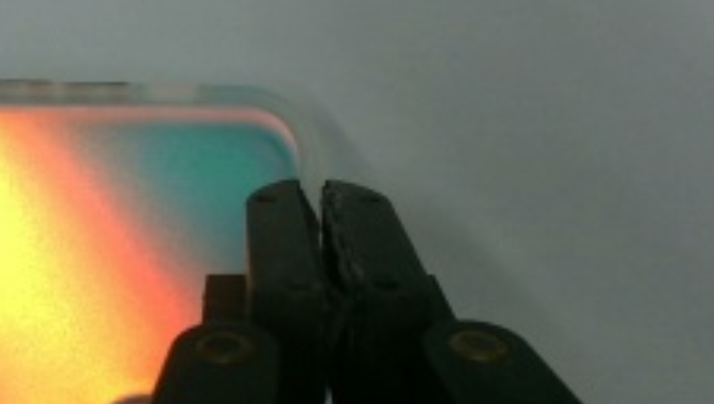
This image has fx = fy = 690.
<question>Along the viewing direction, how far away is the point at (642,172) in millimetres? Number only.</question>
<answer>129</answer>
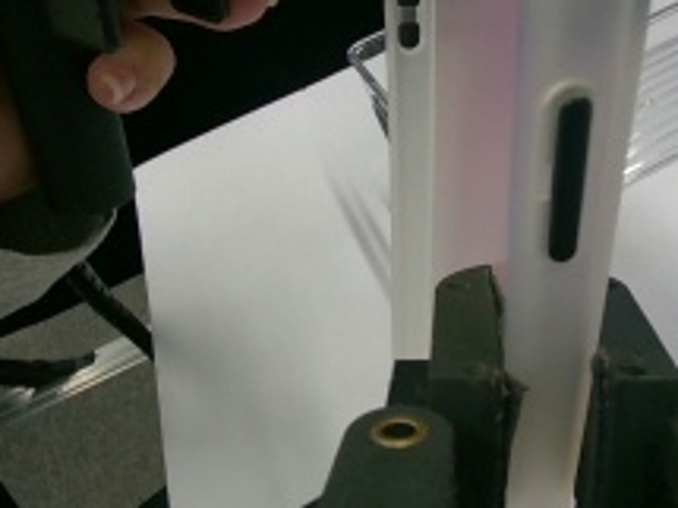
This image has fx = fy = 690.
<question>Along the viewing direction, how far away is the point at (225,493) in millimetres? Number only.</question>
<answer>263</answer>
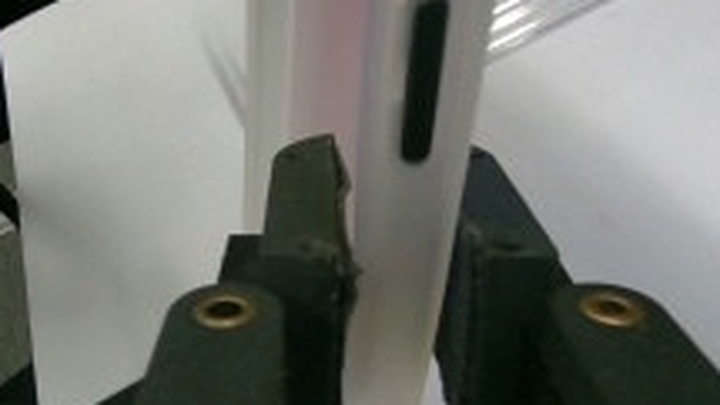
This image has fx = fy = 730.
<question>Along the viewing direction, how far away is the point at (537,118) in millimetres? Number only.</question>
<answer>280</answer>
